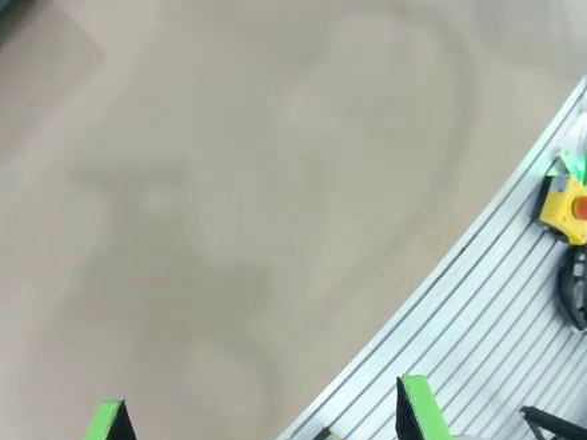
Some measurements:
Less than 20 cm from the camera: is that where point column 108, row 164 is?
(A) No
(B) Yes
A
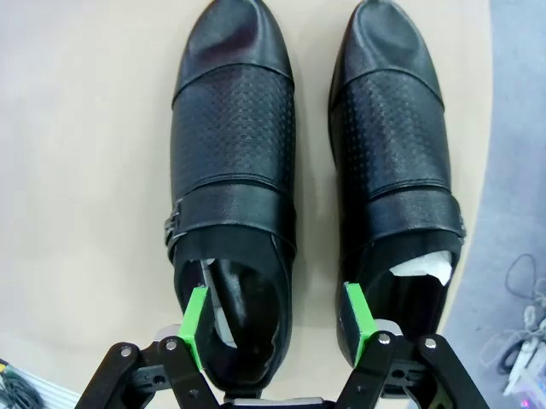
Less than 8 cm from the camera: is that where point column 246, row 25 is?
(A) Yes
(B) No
B
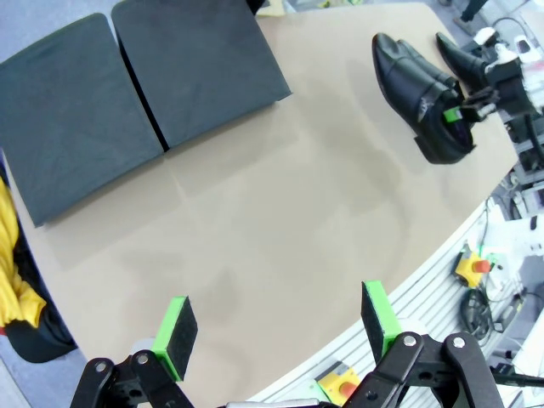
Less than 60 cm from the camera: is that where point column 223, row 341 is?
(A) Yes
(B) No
A
